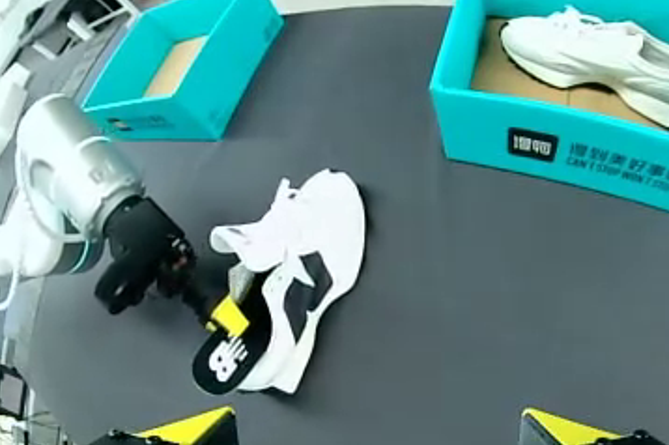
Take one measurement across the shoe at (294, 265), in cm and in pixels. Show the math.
Physical span ~ 21.9 cm
Endpoints: (280, 186), (311, 354)
Span in the image = sqrt((311 - 280)**2 + (354 - 186)**2) = 171 px
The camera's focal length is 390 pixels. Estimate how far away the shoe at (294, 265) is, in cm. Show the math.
Depth = focal length * physical span / span in the image = 390 * 21.9 / 171 = 49.9 cm
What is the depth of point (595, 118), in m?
0.32
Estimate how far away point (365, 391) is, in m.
0.45
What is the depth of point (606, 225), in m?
0.42
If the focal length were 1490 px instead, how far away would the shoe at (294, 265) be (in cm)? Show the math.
Depth = focal length * physical span / span in the image = 1490 * 21.9 / 171 = 190.8 cm
